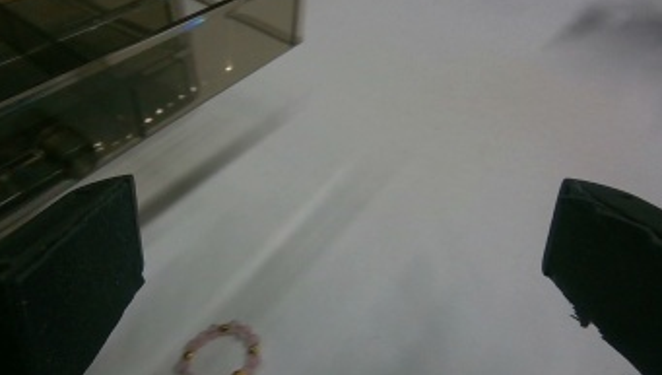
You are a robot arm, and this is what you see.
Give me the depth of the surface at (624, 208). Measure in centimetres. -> 7.1 cm
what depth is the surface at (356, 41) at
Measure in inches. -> 12.2 in
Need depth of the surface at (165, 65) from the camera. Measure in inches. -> 4.5 in
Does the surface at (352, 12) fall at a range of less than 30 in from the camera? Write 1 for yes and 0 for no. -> 1
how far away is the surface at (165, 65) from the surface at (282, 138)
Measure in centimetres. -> 11.8 cm
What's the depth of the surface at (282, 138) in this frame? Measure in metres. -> 0.230 m
